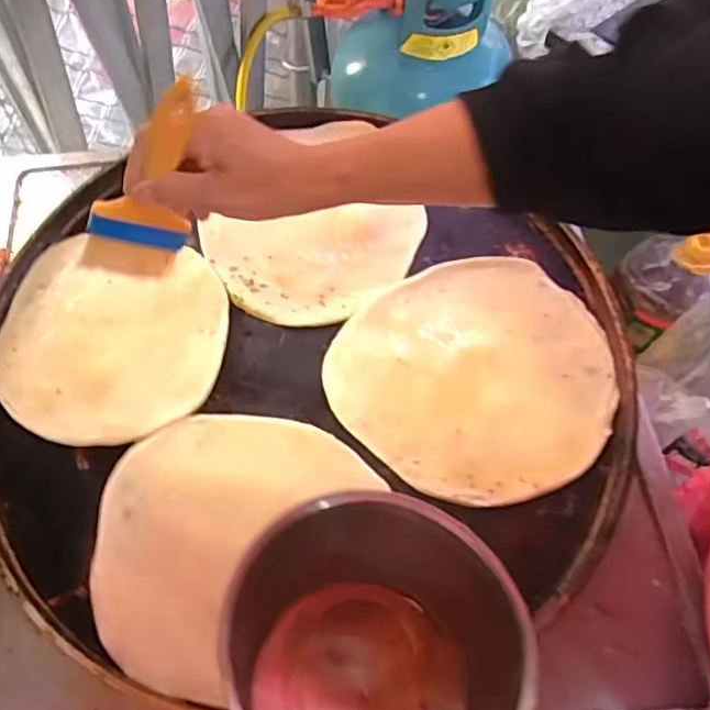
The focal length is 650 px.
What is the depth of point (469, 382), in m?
0.569
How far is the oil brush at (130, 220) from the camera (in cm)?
42.6
